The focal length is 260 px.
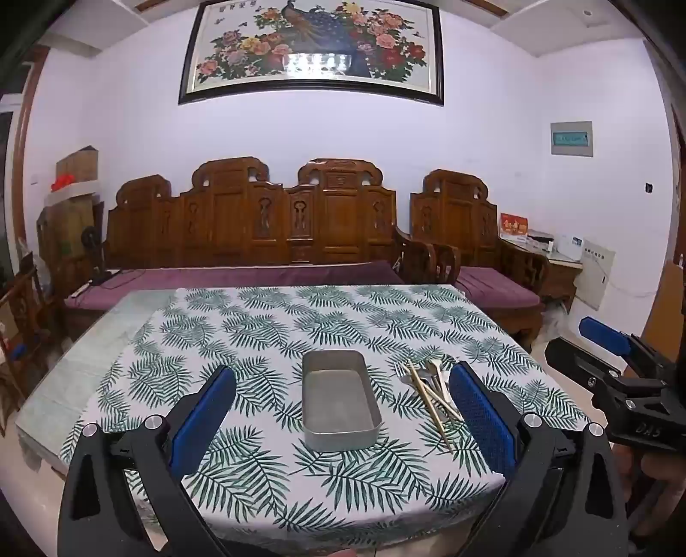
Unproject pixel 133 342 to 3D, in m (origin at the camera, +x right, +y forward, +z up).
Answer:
(-0.593, 0.566, -0.144)

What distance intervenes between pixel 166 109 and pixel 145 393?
1.869 meters

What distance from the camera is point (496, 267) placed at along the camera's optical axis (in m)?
1.689

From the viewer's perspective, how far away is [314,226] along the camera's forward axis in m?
1.568

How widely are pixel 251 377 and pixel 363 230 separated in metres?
1.263

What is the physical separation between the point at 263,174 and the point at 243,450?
153.5 cm

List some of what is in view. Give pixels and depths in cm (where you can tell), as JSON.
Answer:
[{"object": "carved wooden sofa", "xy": [257, 223], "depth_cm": 152.2}, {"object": "glass-topped table", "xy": [86, 368]}, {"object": "empty grey metal tray", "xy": [341, 439], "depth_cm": 35.0}, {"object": "tablecloth", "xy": [279, 325], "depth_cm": 71.5}]

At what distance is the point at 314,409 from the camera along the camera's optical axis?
1.466 feet

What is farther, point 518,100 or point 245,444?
point 518,100

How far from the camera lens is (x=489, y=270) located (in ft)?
5.290

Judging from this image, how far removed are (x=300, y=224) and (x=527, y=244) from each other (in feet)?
5.419

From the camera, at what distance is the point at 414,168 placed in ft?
5.136

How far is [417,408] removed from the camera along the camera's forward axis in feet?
1.491

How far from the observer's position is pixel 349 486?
306 mm

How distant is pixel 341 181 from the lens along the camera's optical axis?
5.035 feet

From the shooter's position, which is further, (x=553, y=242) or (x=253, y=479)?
(x=553, y=242)

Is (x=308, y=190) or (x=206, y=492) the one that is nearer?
(x=206, y=492)

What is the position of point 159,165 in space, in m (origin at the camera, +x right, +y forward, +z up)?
(-1.275, 1.355, 0.878)
